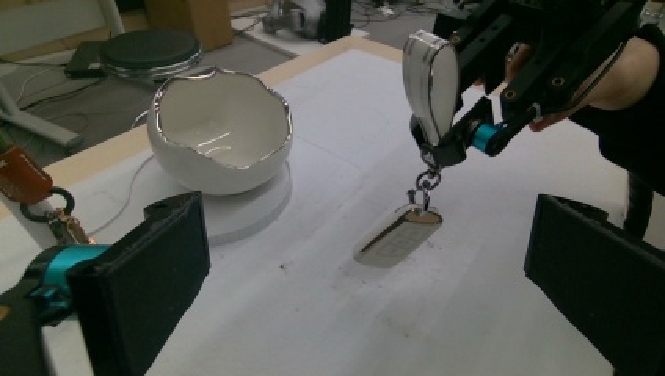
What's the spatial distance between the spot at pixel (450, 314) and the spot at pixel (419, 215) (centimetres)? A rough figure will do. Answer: Close to 10 centimetres.
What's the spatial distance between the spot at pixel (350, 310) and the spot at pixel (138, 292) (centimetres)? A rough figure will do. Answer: Close to 24 centimetres.
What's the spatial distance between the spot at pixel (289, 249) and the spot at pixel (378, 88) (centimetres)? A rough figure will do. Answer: Close to 37 centimetres.
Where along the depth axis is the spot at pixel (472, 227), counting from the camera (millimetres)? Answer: 360 millimetres.
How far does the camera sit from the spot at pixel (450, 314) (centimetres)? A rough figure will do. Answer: Roughly 29 centimetres.
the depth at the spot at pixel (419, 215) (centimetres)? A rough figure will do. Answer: Roughly 24 centimetres from the viewpoint.
